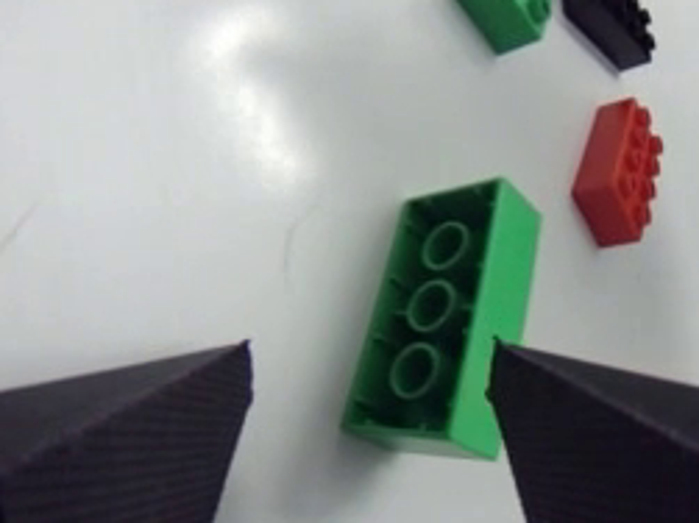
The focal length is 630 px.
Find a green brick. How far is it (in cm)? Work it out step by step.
Location: (455, 293)
Edges: (378, 299), (523, 328)
Size in the image = sqrt((523 - 378)**2 + (328 - 299)**2) = 148 px
Physical size ~ 3.6 cm
Distance = focal length * physical size / size in the image = 630 * 3.6 / 148 = 15.3 cm
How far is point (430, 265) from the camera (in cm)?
15.7
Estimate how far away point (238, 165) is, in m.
0.134
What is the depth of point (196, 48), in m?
0.132
